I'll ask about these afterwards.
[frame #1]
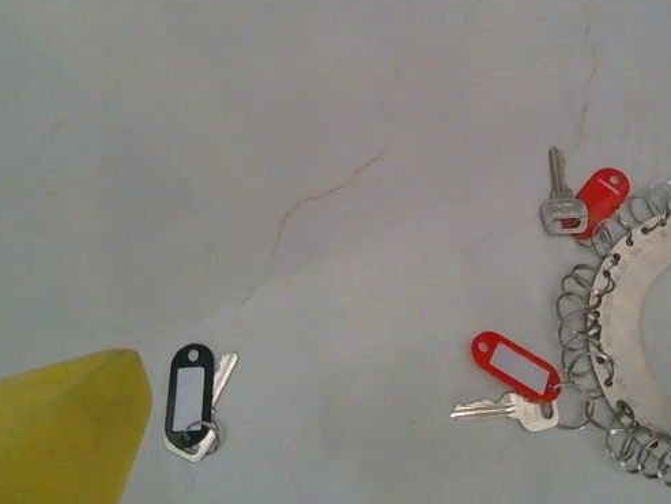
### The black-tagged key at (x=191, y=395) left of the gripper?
Yes.

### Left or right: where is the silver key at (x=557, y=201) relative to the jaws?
Relative to the end effector, the silver key at (x=557, y=201) falls on the right.

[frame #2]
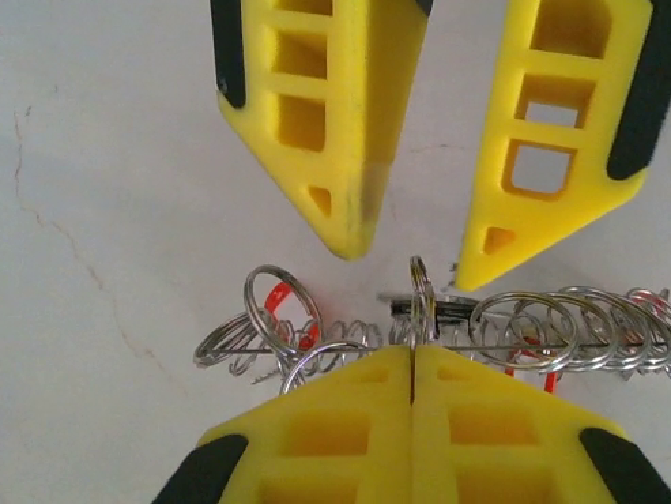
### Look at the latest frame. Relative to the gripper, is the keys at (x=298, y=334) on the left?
Yes.

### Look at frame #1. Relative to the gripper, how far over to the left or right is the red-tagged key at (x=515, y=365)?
The TCP must translate sideways to align with the red-tagged key at (x=515, y=365), by 0.053 meters right.

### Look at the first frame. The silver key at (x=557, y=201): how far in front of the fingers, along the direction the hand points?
Along the gripper's pointing direction, the silver key at (x=557, y=201) lies ahead of the fingertips by 0.201 meters.

